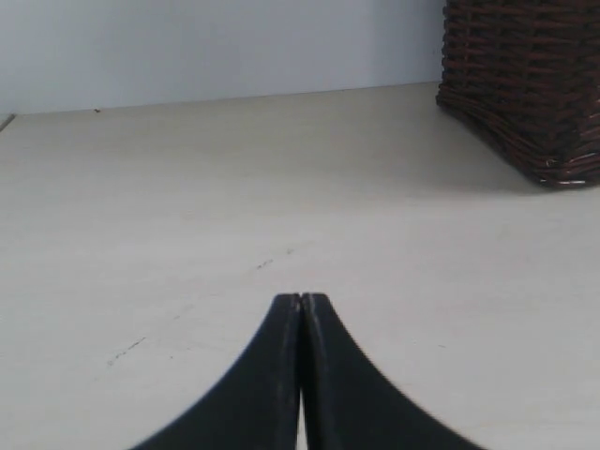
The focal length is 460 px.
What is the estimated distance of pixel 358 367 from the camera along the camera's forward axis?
81mm

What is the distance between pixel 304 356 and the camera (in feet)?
0.32

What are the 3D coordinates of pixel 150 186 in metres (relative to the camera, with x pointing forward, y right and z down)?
(0.498, -0.159, -0.019)

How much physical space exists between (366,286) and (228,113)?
37.0 cm

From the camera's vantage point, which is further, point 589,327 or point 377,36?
point 377,36

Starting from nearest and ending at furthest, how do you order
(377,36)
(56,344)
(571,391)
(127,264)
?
(571,391) < (56,344) < (127,264) < (377,36)

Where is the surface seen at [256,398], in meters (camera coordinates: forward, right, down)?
(0.071, -0.006, 0.030)

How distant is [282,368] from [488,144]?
50.4 centimetres

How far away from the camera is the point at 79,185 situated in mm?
509

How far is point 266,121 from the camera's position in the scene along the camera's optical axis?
24.09 inches

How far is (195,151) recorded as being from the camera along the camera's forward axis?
556 mm

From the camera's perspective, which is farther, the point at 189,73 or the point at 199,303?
the point at 189,73

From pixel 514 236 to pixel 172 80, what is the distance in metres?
0.49

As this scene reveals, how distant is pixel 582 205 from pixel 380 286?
217 millimetres

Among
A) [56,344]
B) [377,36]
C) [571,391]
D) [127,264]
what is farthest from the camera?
[377,36]

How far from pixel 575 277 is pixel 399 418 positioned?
0.35 metres

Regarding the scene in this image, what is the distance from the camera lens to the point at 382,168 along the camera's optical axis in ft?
1.64

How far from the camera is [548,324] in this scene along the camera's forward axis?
0.32m

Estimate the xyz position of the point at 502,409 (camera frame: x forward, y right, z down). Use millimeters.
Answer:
(272, 119, 120)

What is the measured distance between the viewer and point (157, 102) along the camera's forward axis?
26.80 inches

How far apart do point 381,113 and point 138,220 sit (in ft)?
1.11

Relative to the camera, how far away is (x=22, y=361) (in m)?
0.32
